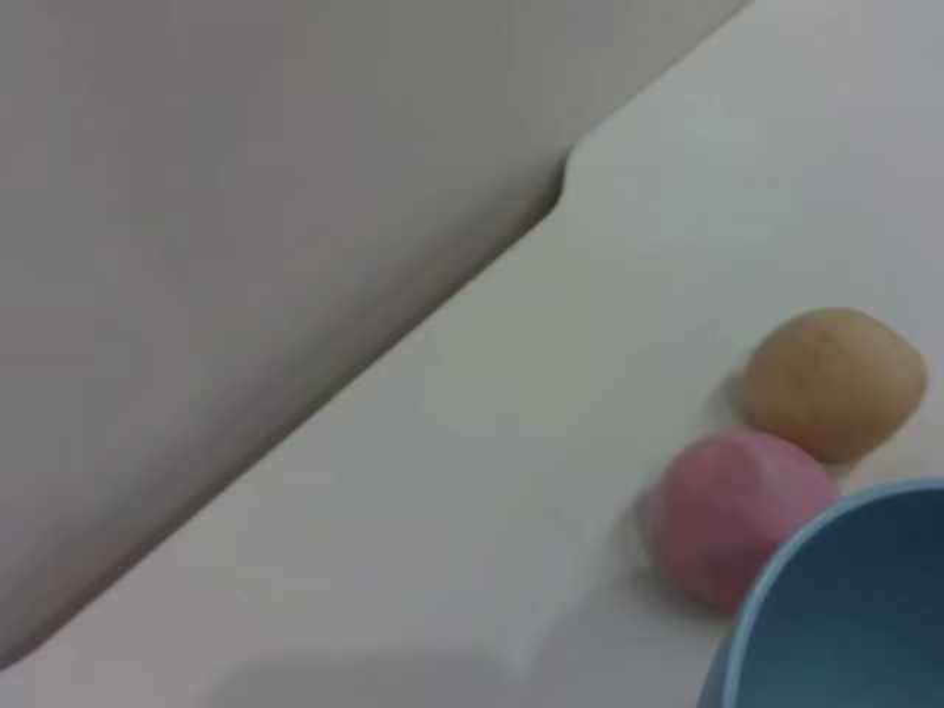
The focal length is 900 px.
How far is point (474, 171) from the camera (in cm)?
43.2
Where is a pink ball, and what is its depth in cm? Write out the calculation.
Location: (739, 493)
Endpoints: (669, 571), (790, 444)
Span in the image = √((790 - 669)² + (571 - 444)²) = 175 px
Physical span ≈ 6.1 cm
Depth = focal length × physical span / span in the image = 900 × 6.1 / 175 = 31.4 cm
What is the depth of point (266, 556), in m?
0.345
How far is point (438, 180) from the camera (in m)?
0.412
